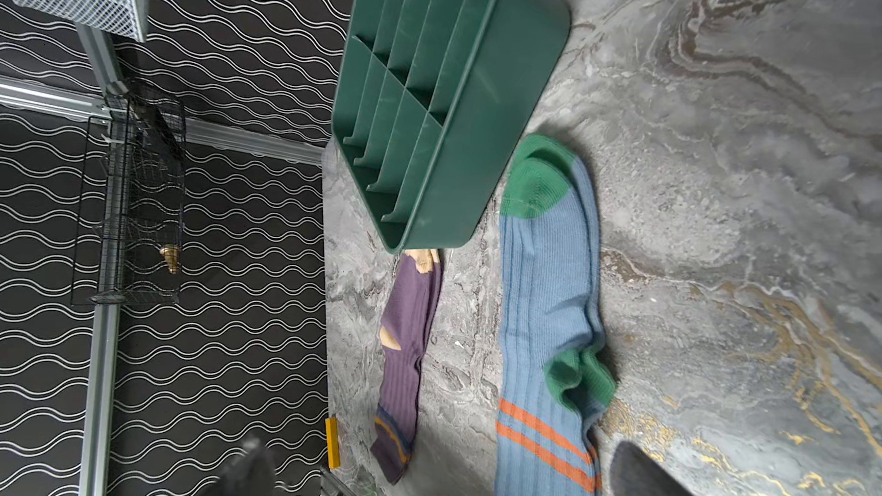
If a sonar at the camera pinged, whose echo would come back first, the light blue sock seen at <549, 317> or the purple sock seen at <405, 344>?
The light blue sock
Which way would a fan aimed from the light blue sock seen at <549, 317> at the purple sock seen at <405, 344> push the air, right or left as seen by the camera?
Left
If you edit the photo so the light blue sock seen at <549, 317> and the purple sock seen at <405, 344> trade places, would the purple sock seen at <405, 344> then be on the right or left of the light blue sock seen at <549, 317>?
Right
